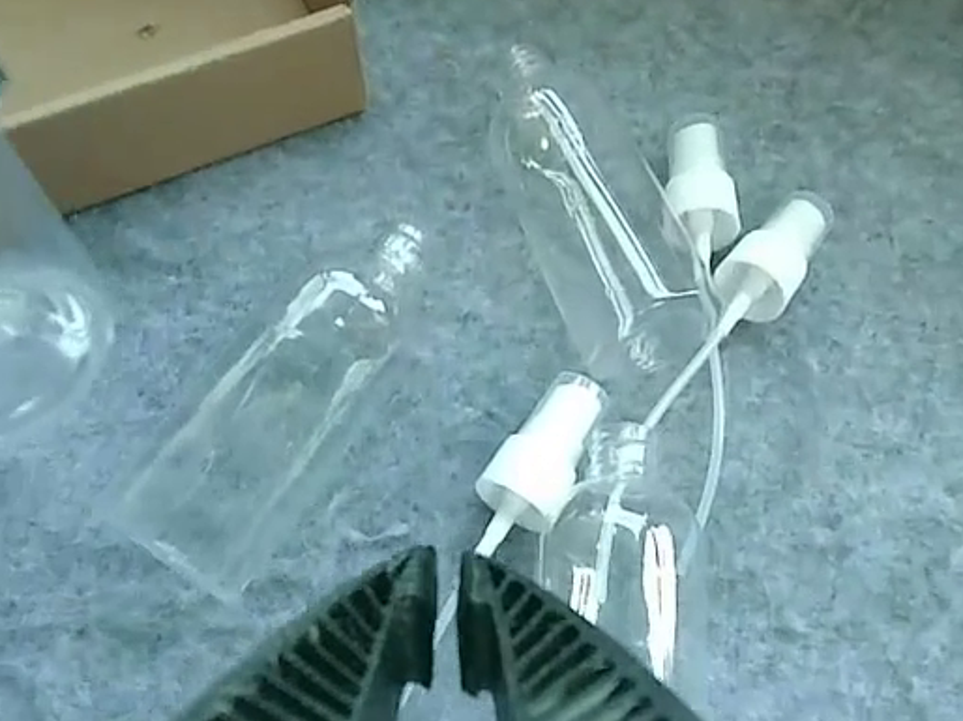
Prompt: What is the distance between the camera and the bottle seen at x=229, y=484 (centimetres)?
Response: Around 23.4 cm.

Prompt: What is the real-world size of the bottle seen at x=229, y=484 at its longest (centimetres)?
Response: 11.8 cm, roughly.

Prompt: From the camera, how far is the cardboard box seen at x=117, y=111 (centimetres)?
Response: About 24.4 cm from the camera.

